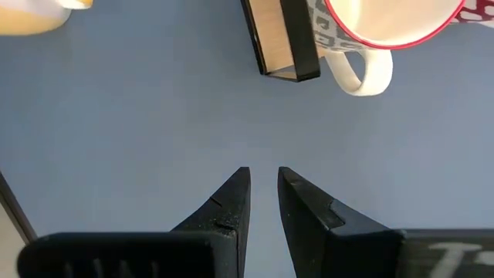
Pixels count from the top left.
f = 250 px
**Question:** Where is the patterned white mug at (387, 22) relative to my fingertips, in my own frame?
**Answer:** right: 6.5 cm, up: 6.7 cm and forward: 5.1 cm

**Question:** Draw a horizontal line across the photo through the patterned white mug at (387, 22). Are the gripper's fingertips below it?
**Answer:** yes

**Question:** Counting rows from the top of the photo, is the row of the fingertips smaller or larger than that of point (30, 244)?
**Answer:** smaller

